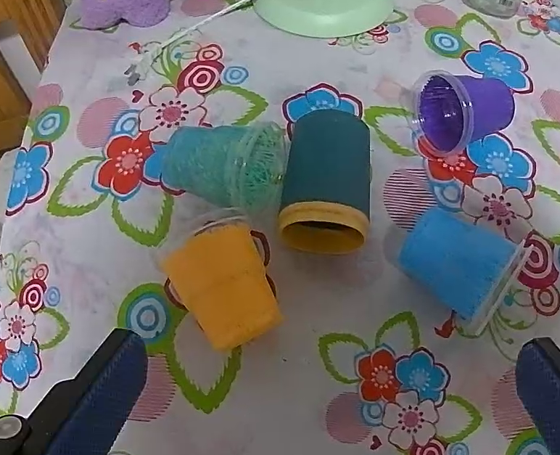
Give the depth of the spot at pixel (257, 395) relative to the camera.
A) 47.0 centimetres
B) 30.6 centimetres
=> B
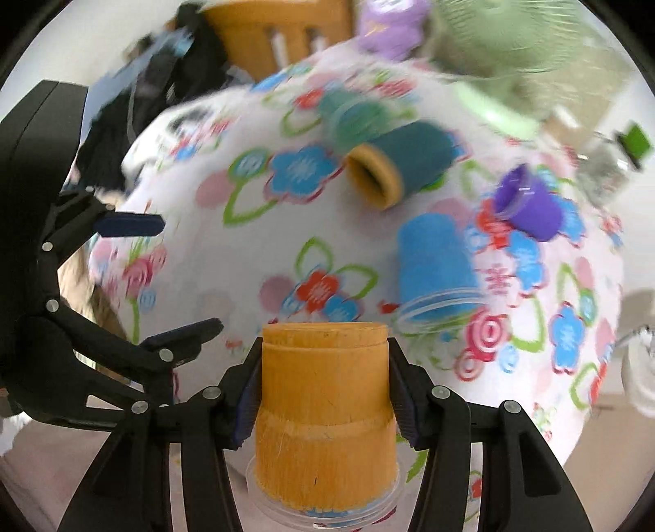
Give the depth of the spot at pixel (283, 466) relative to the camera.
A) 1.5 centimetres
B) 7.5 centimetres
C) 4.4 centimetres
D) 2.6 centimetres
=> B
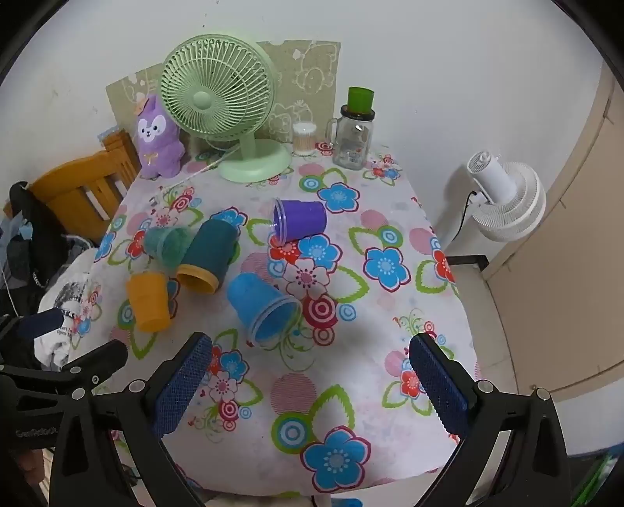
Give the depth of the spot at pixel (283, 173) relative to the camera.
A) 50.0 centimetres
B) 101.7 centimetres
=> A
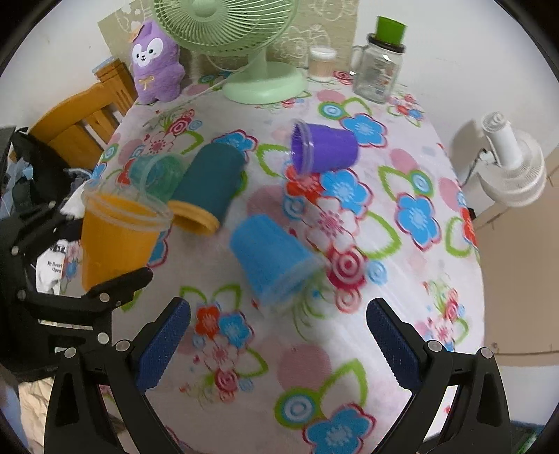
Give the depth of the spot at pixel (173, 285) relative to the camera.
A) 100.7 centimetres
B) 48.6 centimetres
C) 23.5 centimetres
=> C
